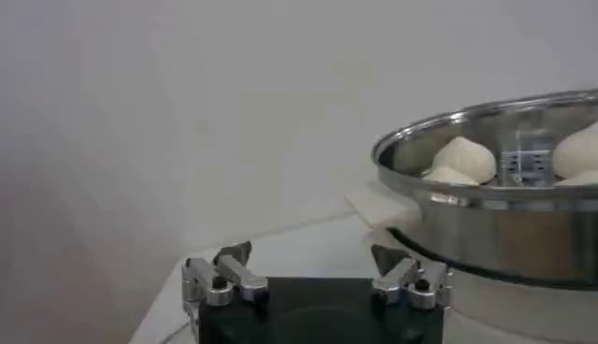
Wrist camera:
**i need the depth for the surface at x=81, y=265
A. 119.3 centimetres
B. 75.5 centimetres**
B. 75.5 centimetres

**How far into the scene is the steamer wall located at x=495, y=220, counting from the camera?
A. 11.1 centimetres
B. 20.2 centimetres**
B. 20.2 centimetres

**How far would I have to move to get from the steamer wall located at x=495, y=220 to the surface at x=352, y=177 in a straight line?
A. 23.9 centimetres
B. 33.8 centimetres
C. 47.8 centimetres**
C. 47.8 centimetres

